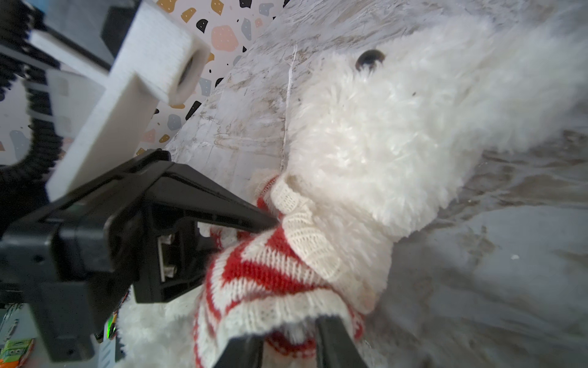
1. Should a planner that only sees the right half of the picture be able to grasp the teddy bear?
yes
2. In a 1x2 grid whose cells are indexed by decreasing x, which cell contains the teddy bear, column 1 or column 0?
column 0
